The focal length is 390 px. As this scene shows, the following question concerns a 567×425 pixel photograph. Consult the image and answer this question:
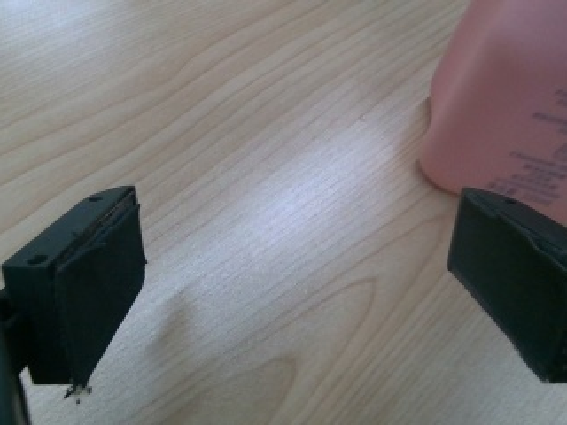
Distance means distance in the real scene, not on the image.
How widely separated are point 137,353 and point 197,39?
0.469 feet

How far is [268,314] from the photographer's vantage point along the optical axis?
0.423 feet

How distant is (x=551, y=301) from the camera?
0.070 meters

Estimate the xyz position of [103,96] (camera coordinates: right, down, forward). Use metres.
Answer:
(-0.078, -0.050, 0.163)

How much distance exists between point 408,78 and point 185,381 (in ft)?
0.529

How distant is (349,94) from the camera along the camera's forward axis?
0.578ft

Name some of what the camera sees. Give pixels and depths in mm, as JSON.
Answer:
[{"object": "pink bottle", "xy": [546, 98], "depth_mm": 101}]

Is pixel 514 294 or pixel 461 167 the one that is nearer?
pixel 514 294

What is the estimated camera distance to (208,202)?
145 mm

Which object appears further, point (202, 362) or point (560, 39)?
point (202, 362)

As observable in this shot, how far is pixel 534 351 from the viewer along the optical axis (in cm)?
7.4

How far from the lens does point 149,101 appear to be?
16.4 centimetres

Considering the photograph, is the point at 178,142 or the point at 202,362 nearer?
the point at 202,362

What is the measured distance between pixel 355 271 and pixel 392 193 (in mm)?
37

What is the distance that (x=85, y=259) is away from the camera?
2.82 inches

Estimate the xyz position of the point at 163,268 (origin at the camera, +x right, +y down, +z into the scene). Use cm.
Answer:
(-4.2, 1.9, 13.3)

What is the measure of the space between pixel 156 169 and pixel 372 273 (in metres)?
0.091

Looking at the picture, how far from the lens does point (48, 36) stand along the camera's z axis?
176mm
